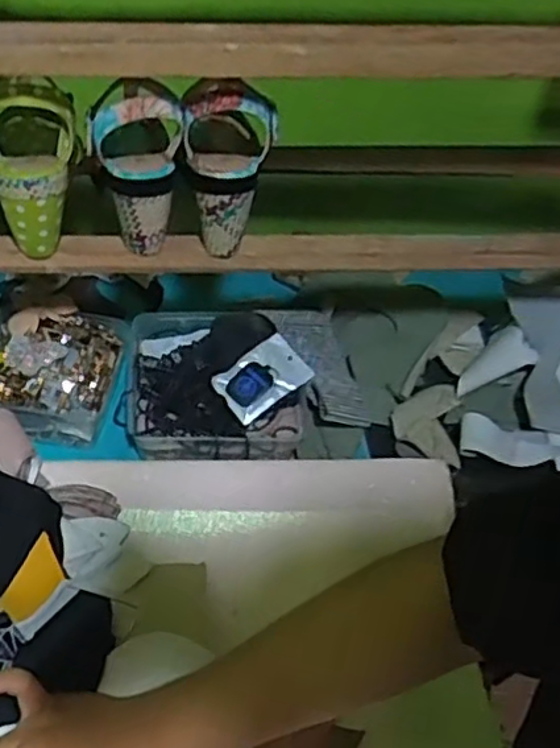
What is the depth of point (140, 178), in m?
0.636
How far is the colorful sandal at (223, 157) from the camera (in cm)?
66.5
